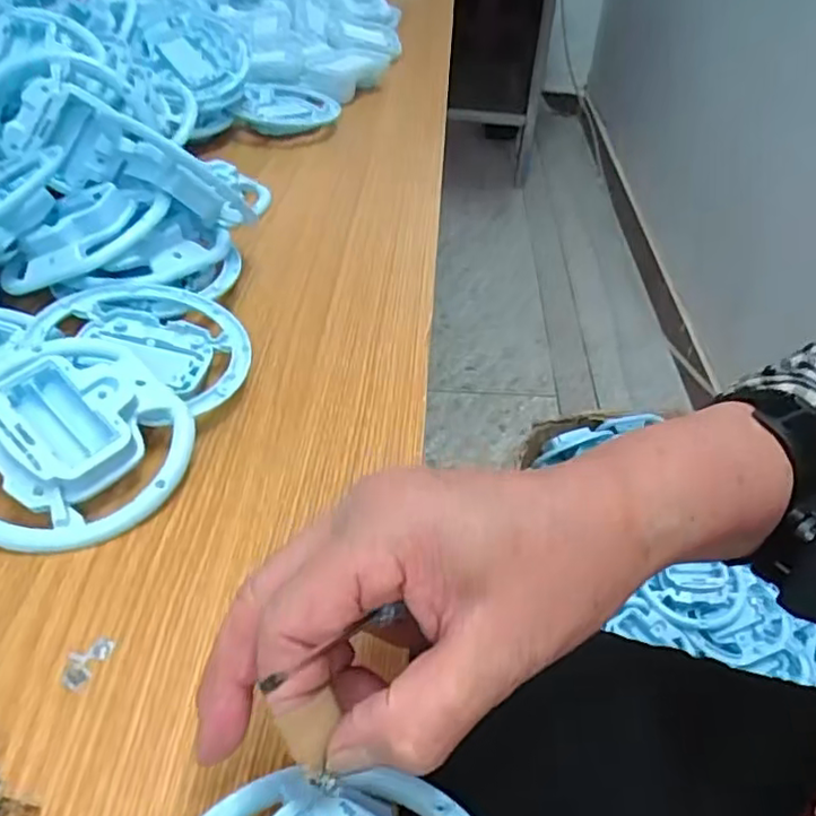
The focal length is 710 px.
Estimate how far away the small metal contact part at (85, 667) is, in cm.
26.5
